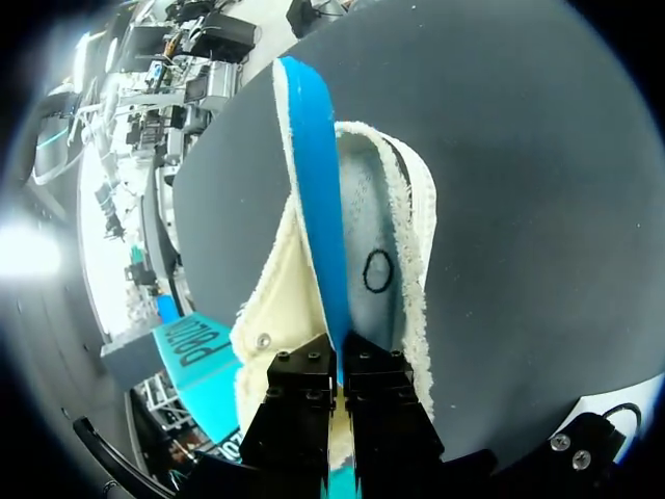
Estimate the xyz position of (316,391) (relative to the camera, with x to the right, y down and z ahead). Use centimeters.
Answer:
(-0.8, 5.0, 7.0)

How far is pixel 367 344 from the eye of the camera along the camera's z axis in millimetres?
97

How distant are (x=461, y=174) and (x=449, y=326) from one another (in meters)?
0.102

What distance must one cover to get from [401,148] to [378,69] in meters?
0.071

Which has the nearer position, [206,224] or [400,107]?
[400,107]

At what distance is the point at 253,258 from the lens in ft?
0.848

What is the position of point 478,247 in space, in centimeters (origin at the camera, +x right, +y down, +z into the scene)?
(8.5, -0.5, 11.4)

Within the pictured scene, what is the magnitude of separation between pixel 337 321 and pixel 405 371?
3.8cm

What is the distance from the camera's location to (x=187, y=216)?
1.339 ft

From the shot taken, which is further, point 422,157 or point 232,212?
point 232,212

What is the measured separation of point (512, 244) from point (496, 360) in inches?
3.35

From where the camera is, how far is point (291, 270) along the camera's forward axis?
0.115 meters

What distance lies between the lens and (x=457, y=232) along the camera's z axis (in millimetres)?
120

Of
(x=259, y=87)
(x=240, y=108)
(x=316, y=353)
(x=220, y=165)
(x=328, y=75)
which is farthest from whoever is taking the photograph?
(x=220, y=165)

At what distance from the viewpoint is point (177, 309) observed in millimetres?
993

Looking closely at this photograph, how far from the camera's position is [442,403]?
15.0 centimetres

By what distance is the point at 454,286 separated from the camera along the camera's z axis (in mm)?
129

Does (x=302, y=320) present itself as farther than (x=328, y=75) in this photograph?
No

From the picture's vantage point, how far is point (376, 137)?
0.094 metres

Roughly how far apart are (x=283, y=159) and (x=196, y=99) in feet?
5.877

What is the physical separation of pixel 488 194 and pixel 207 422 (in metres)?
0.386

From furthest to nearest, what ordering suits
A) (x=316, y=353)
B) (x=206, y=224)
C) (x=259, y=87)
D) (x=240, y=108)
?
(x=206, y=224) > (x=240, y=108) > (x=259, y=87) > (x=316, y=353)

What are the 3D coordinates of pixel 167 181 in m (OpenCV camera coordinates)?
(-0.966, -0.420, 0.906)
